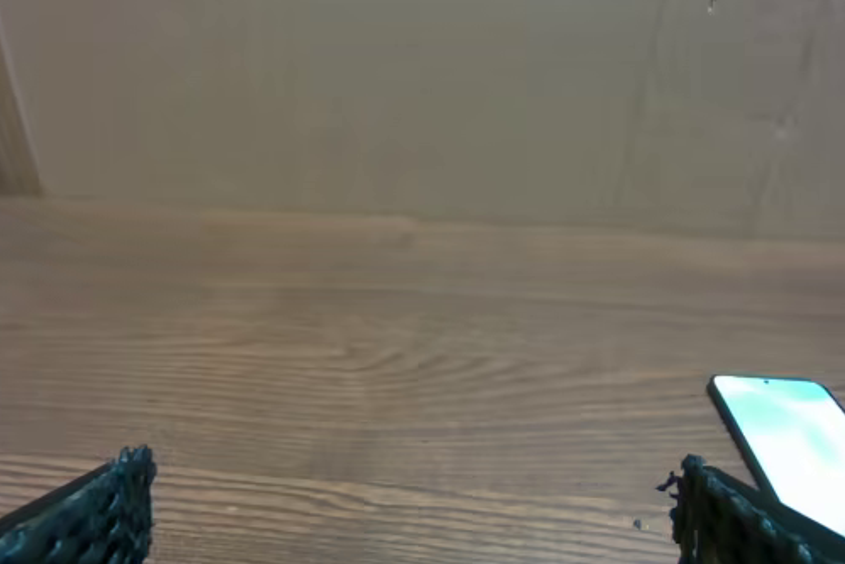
I'm aiming for the phone: left or right from here? Right.
Looking down the gripper's axis, how far ahead of the tips is the phone (centimeters)? A rough figure will do. 16 cm.
